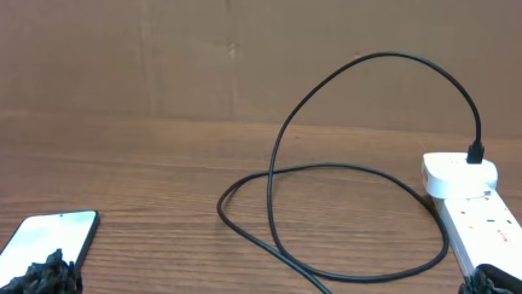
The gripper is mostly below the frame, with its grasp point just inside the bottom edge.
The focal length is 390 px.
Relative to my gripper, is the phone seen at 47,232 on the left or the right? left
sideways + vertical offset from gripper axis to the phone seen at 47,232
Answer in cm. left: 22.8, down: 17.1
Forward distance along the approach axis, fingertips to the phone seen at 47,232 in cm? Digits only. 23.5
